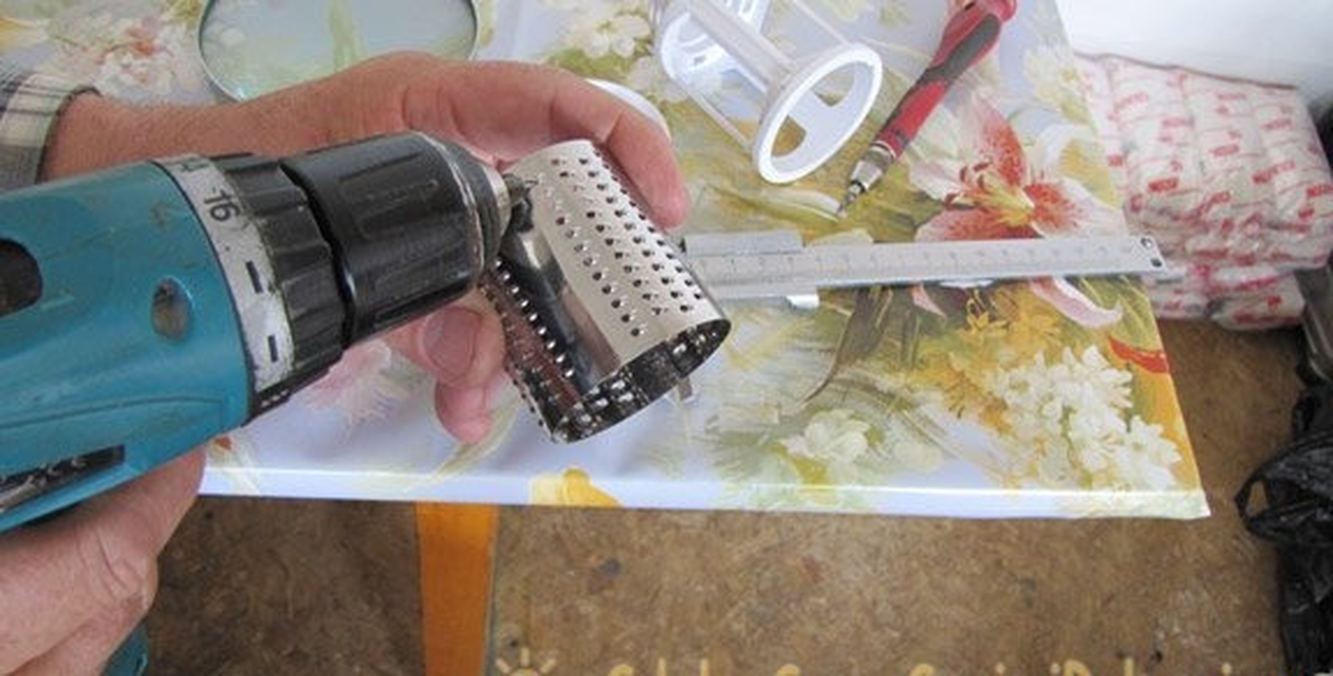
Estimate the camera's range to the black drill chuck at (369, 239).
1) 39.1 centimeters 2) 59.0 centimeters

1

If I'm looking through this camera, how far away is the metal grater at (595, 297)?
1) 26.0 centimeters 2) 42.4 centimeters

2

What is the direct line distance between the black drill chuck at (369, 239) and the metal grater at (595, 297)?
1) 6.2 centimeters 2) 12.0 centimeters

1

